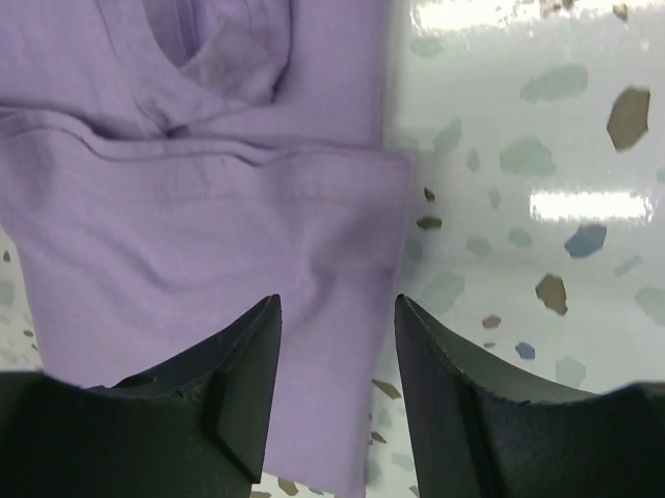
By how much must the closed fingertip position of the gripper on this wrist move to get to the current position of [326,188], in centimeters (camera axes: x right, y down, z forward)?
(-0.5, -4.7, 3.0)

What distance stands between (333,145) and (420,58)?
0.159 feet

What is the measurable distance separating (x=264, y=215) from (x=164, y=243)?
6.8cm

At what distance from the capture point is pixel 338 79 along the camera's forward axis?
0.536ft

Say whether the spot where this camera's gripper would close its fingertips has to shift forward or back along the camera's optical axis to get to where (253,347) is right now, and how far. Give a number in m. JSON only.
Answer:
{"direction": "back", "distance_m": 0.049}

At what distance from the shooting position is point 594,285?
163 millimetres

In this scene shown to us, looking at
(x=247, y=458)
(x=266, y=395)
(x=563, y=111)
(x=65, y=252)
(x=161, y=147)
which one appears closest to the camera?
(x=247, y=458)

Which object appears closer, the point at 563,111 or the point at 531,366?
the point at 563,111

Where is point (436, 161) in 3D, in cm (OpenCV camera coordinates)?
(3.9, -3.8, 16.4)

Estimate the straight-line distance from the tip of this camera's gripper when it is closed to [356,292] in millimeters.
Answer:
46

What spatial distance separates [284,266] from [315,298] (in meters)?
0.02

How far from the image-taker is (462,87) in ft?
0.49

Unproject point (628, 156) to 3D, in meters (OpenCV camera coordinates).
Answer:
(0.101, -0.035, 0.142)

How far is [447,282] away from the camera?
0.18 metres

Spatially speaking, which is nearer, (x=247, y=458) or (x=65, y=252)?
(x=247, y=458)

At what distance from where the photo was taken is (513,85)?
145 millimetres

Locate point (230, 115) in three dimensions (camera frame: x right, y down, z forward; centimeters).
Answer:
(-5.0, -6.3, 18.4)

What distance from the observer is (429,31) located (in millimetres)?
147

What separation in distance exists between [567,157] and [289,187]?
0.11 meters

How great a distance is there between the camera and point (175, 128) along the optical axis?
19.6cm

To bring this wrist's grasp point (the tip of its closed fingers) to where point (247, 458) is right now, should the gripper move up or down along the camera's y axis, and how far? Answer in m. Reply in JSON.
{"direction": "down", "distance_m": 0.030}

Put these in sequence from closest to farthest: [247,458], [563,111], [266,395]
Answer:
[247,458], [266,395], [563,111]

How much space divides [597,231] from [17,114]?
0.29 meters

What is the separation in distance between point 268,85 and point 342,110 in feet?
0.11

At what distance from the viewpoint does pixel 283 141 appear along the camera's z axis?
18.2 cm

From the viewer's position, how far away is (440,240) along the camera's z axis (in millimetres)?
176

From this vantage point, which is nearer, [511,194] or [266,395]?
[266,395]
